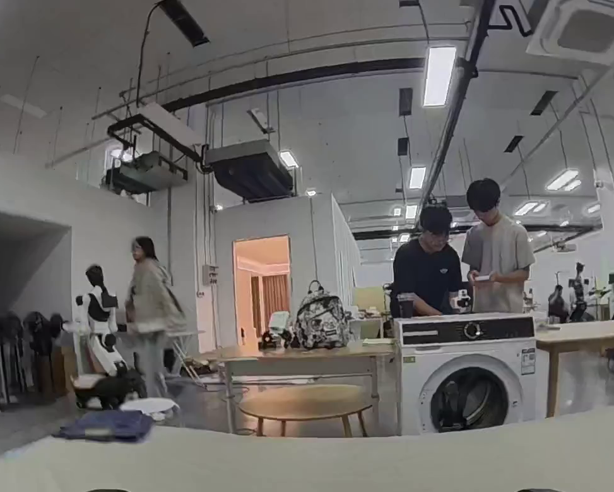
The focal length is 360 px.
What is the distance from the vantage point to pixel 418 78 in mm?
6530

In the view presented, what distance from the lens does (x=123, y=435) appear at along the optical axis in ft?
2.602

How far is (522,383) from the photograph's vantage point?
124.0cm

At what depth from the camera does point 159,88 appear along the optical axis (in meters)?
5.819

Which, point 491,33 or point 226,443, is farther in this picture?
point 491,33

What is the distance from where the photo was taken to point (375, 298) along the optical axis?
24.803 ft

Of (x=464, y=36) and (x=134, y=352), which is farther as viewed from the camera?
(x=134, y=352)

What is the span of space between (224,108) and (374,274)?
16.969 feet

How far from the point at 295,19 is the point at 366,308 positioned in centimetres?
567.8

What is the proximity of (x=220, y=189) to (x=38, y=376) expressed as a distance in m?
4.960

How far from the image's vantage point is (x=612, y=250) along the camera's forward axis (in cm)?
508.2

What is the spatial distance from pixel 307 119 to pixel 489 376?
745.6cm

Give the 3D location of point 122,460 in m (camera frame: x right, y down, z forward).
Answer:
(-0.444, 0.478, 0.662)

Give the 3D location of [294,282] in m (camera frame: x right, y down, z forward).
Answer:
(-0.235, 0.674, 6.649)

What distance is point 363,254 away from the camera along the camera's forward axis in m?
8.920

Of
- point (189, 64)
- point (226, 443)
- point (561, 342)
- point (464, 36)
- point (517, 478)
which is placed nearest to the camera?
point (517, 478)

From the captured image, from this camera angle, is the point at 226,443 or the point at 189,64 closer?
the point at 226,443

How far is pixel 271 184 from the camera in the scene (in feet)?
20.848

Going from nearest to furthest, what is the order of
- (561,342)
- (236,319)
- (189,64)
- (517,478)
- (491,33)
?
(517,478) → (561,342) → (491,33) → (189,64) → (236,319)

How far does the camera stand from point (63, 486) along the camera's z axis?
1.623 feet

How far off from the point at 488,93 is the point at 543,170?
2.497 m

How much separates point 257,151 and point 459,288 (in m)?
4.154

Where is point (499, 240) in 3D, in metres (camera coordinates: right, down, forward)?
(1.170, -0.073, 2.010)
